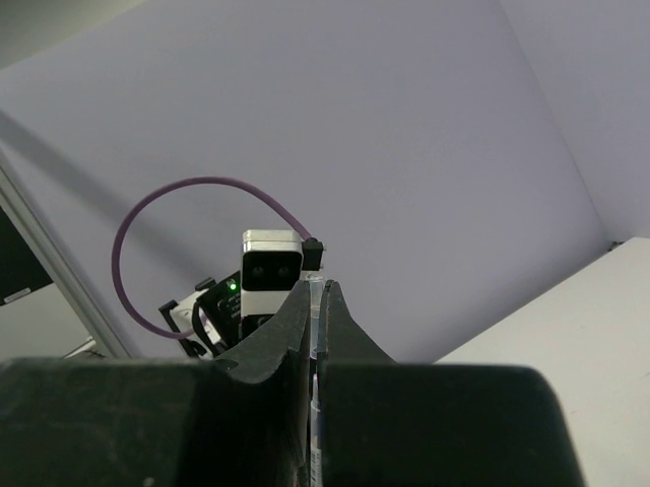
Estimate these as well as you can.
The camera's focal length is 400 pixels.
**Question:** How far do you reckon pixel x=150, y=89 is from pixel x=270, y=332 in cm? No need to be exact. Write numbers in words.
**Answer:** Seventy-seven centimetres

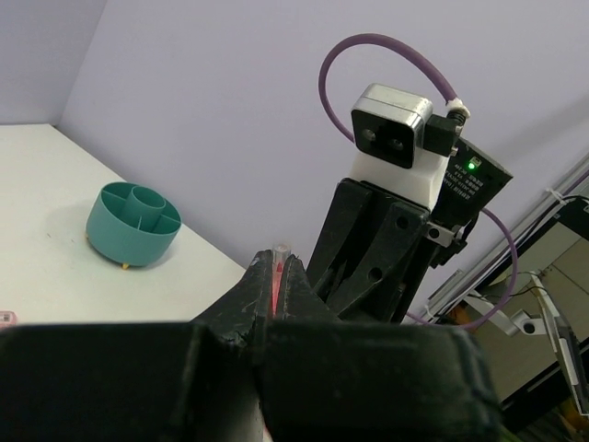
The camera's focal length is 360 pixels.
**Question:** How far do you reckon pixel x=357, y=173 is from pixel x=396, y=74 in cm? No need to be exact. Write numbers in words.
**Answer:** Fifty-six centimetres

